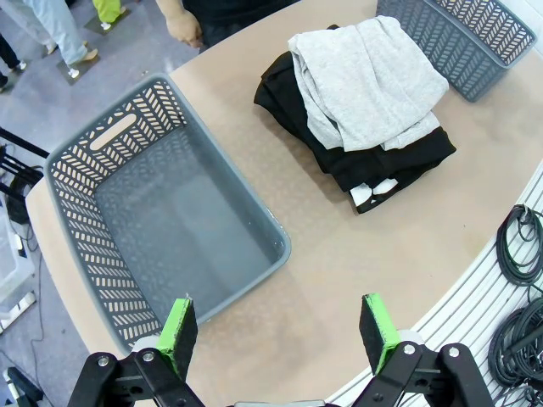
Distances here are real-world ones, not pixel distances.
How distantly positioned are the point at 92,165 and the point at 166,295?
232 millimetres

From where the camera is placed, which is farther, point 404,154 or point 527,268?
point 527,268

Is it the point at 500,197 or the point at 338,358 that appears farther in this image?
the point at 500,197

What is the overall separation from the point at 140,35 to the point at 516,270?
2306mm

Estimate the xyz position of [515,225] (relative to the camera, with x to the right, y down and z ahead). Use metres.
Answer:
(0.562, 0.048, 0.545)

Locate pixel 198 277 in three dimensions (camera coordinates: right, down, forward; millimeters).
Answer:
(-104, 104, 420)

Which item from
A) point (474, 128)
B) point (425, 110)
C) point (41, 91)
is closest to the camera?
point (425, 110)

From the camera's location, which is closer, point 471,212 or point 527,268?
point 471,212

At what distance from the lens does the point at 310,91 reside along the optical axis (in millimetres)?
370

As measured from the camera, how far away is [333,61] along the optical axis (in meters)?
0.36

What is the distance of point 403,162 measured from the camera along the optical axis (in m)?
0.38

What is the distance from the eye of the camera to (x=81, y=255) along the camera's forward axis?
12.77 inches

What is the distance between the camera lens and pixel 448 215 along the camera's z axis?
0.43 metres

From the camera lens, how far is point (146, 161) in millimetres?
472

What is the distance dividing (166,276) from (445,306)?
0.52m

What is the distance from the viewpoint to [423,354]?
89 millimetres

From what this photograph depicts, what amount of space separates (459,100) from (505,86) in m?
0.16

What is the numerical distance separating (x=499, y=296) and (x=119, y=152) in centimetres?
79.0

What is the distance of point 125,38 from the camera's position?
1755 mm

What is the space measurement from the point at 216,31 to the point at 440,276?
0.72 m

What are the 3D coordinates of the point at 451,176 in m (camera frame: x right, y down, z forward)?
(0.296, -0.045, 0.442)

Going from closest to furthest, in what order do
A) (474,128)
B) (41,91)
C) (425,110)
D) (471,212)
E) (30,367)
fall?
(425,110), (471,212), (474,128), (30,367), (41,91)

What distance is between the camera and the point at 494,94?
48.3 centimetres
